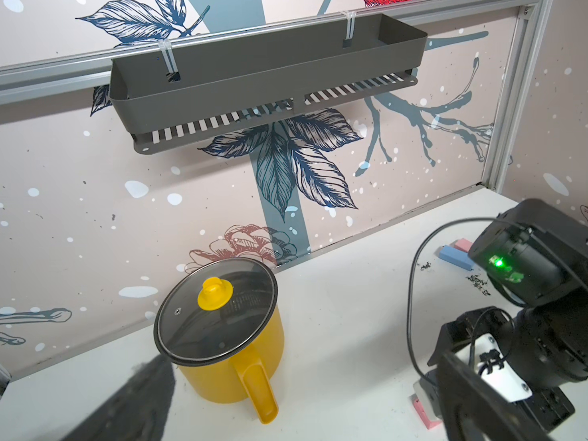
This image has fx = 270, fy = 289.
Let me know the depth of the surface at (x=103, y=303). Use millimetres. 534 millimetres
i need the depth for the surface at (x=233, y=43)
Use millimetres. 372 millimetres
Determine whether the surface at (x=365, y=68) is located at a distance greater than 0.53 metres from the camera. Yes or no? No
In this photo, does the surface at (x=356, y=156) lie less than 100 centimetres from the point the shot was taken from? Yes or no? Yes
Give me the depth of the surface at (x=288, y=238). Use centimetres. 62.4 centimetres
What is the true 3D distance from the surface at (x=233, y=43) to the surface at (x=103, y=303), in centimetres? 50.0 centimetres
